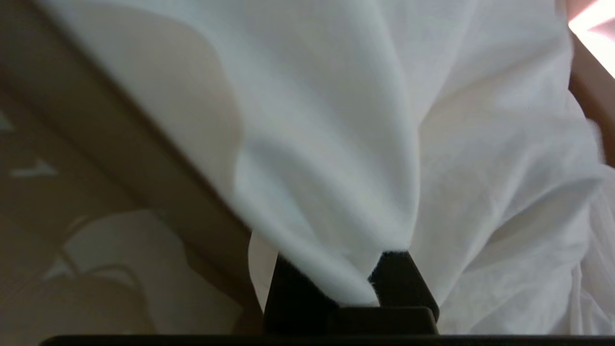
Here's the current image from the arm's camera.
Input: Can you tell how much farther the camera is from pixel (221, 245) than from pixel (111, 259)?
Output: 0.08 m
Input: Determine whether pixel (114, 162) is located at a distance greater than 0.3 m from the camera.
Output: yes
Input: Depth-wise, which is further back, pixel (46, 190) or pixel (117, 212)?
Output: pixel (117, 212)
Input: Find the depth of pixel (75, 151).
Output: 0.47 m
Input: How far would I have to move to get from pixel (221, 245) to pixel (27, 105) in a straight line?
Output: 0.35 m
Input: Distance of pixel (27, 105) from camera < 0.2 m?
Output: no
